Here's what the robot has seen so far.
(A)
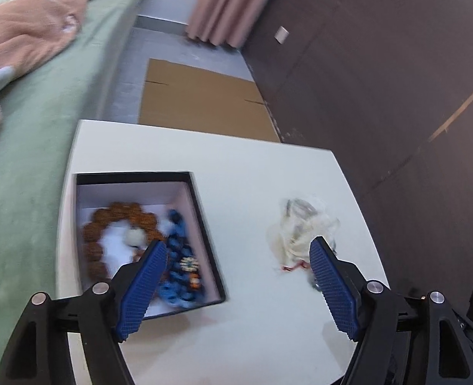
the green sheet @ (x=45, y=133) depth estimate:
8.5 inches
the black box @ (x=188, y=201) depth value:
8.3 inches
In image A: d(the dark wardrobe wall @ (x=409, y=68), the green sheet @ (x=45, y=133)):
37.0 inches
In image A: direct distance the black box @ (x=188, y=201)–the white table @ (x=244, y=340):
5.9 inches
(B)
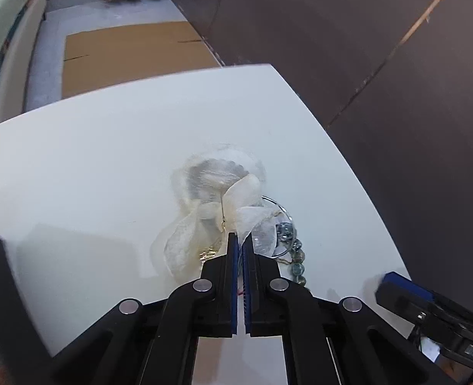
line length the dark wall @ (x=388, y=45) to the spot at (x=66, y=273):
26.3 inches
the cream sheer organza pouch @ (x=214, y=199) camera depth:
6.7 inches
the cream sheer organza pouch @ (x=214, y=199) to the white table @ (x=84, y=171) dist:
4.0 inches
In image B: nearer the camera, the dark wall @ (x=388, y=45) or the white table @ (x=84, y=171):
The white table
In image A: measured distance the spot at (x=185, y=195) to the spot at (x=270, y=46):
55.8 inches
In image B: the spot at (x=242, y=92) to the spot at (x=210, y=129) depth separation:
1.3 inches
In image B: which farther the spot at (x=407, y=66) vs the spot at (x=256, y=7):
The spot at (x=256, y=7)
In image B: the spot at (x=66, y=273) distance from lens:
4.6 inches
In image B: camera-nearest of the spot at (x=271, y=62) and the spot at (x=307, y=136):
The spot at (x=307, y=136)
